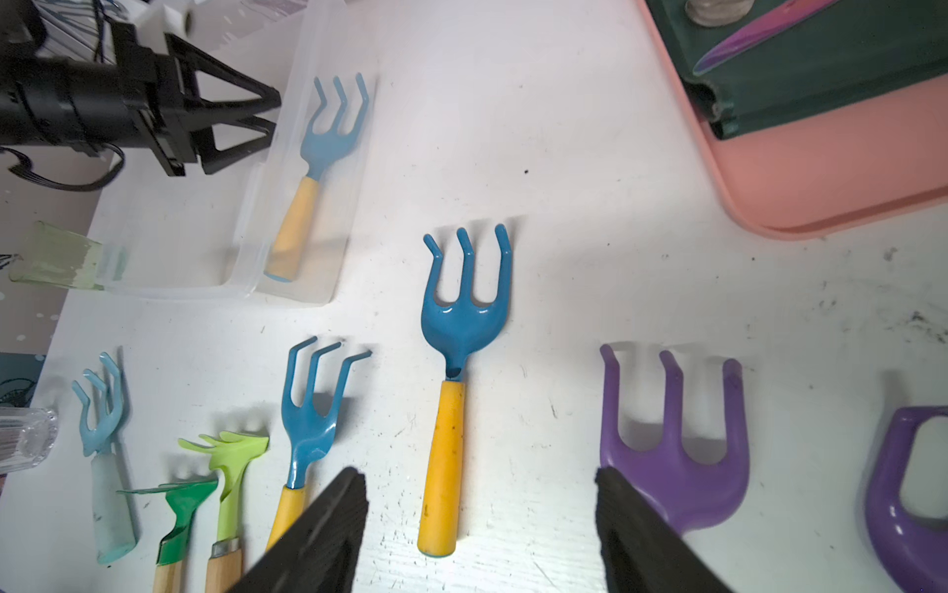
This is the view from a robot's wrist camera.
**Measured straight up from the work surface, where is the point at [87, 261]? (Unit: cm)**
It's 3.1 cm up.

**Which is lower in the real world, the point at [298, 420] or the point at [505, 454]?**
The point at [505, 454] is lower.

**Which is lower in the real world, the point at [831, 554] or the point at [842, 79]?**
It's the point at [831, 554].

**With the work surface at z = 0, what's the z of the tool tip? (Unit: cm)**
I'd estimate 14.5 cm.

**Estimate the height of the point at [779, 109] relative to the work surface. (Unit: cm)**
Its height is 1.6 cm.

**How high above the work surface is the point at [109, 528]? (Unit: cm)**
It's 1.8 cm up.

